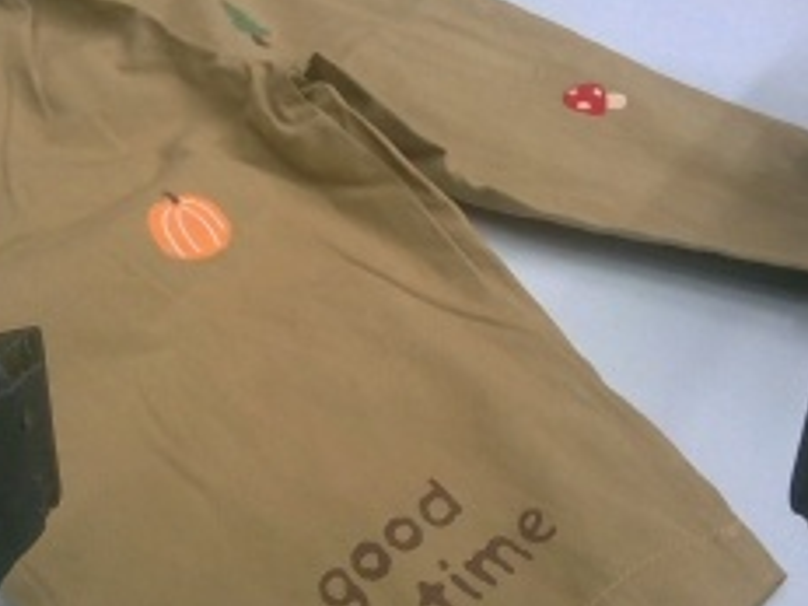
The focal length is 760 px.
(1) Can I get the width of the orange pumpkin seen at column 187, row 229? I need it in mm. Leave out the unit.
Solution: 25
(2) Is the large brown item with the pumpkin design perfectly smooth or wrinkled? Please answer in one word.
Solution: Wrinkled
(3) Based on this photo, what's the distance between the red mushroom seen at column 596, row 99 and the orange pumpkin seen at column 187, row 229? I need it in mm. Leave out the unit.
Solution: 203
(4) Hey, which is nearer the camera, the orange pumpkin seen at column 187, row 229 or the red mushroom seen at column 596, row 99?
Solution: orange pumpkin
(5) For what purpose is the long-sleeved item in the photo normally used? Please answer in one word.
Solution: Wearing
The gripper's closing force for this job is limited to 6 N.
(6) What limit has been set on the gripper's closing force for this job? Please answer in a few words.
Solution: 6 N
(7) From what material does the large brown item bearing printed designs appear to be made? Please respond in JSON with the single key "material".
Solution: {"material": "fabric"}
